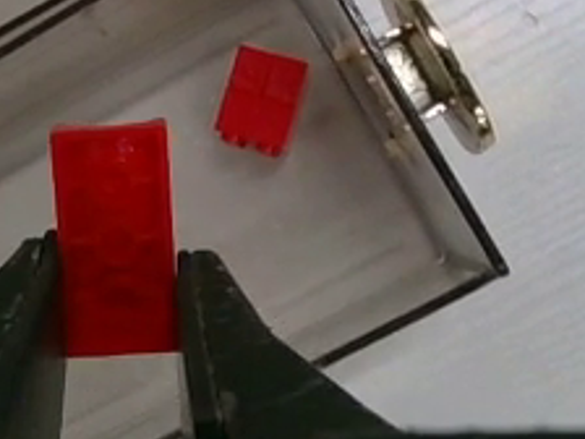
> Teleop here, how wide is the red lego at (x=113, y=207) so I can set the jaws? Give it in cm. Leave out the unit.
1.6
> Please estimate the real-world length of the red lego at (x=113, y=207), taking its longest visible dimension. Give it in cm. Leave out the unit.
3.2
